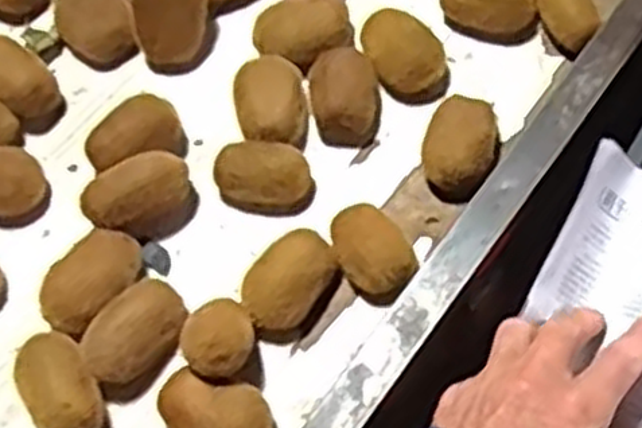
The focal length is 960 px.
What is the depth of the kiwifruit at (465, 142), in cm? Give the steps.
Edges: (460, 95), (460, 203)
Actual size ≈ 7.5 cm
Size in pixels = 203 - 95 = 108 px
Depth = focal length × actual size / size in pixels = 960 × 7.5 / 108 = 66.7 cm
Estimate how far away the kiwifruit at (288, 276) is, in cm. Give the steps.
Edges: (327, 242), (254, 325)
Actual size ≈ 7.2 cm
Size in pixels = √((327 - 254)² + (325 - 242)²) = 111 px
Depth = focal length × actual size / size in pixels = 960 × 7.2 / 111 = 62.3 cm
